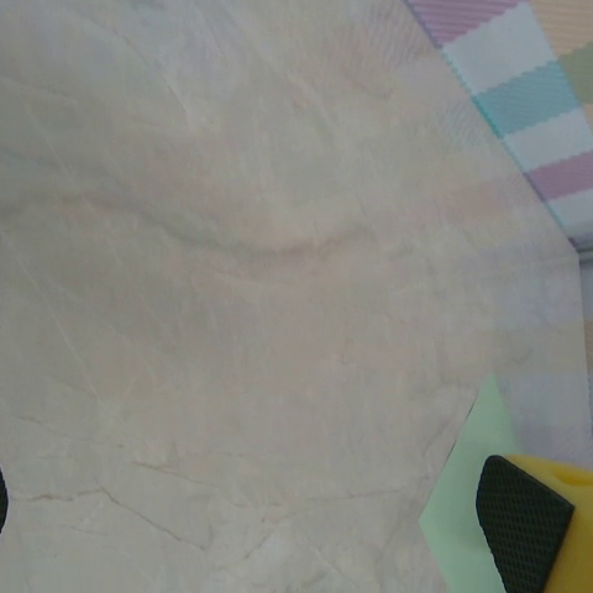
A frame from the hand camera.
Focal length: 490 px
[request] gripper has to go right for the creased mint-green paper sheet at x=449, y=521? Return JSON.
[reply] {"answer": true}
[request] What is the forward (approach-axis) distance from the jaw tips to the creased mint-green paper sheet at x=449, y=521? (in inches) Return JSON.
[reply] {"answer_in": 7.4}
